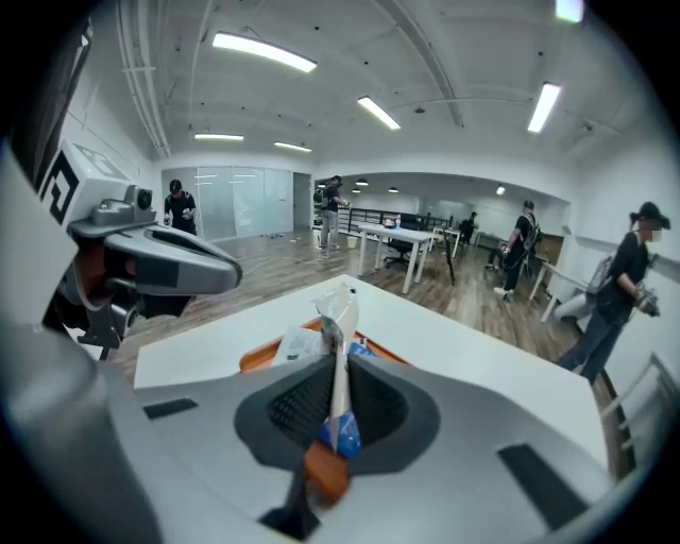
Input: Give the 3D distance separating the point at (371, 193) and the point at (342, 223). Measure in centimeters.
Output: 158.6 centimeters
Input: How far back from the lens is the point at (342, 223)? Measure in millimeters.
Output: It's roughly 5923 millimeters from the lens.
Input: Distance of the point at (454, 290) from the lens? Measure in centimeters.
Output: Depth: 212.4 centimeters.
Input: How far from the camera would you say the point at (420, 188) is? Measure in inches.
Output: I'd say 185.3 inches.
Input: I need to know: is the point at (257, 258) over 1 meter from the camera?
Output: Yes
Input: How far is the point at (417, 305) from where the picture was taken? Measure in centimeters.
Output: Looks like 40.0 centimeters.
